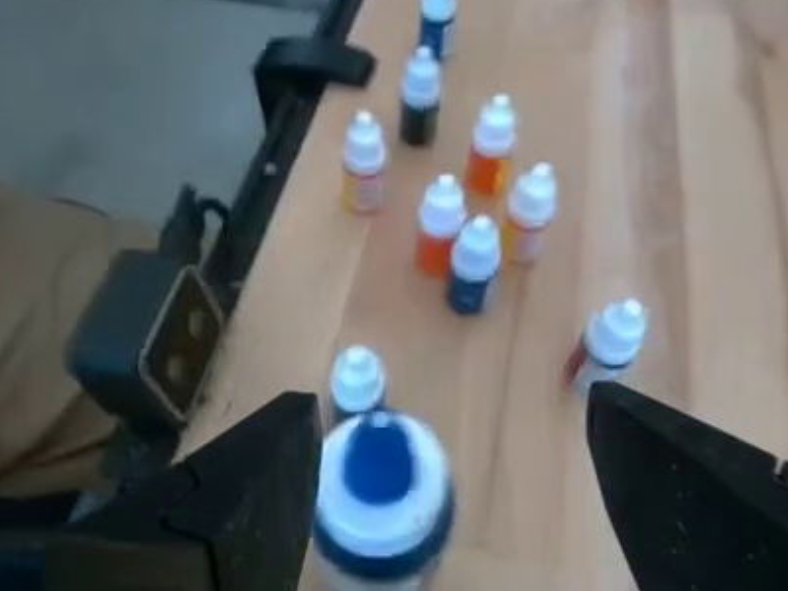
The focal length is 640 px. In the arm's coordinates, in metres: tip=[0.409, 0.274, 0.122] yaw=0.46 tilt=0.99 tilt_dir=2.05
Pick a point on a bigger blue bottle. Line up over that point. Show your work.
Bigger blue bottle: pixel (377, 491)
Spot straight below the gripper: (435, 572)
Gap right in the picture ~ -0.015 m
Gap up in the picture ~ -0.006 m (measured parallel to the ground, though from here the point appears above the landing spot)
Picture right, in the arm's axes = (cos(yaw), sin(yaw)) = (cos(0.46), sin(0.46)) = (0.896, 0.444)
Picture up, in the arm's axes = (-sin(yaw), cos(yaw)) = (-0.444, 0.896)
Move = gap right * picture right + gap up * picture up = -0.015 * (0.896, 0.444) + (-0.006) * (-0.444, 0.896) = (-0.011, -0.012) m
New position = tip + move = (0.409, 0.274) + (-0.011, -0.012) = (0.398, 0.262) m
Distance to move = sqrt((-0.011)**2 + (-0.012)**2) = 0.016 m
Lined up before moving (within 0.02 m)? 0.016 < 0.02, so yes
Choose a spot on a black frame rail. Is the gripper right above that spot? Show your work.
Black frame rail: pixel (294, 117)
Spot straight below the gripper: (435, 572)
Gap right in the picture ~ -0.067 m
Gap up in the picture ~ 0.217 m
Picture right, in the arm's axes = (cos(yaw), sin(yaw)) = (cos(0.46), sin(0.46)) = (0.896, 0.444)
Picture up, in the arm's axes = (-sin(yaw), cos(yaw)) = (-0.444, 0.896)
Move = gap right * picture right + gap up * picture up = -0.067 * (0.896, 0.444) + 0.217 * (-0.444, 0.896) = (-0.156, 0.165) m
New position = tip + move = (0.409, 0.274) + (-0.156, 0.165) = (0.253, 0.439) m
Distance to move = sqrt((-0.156)**2 + 0.165**2) = 0.227 m
Lined up (within 0.02 m)? 0.227 >= 0.02, so no
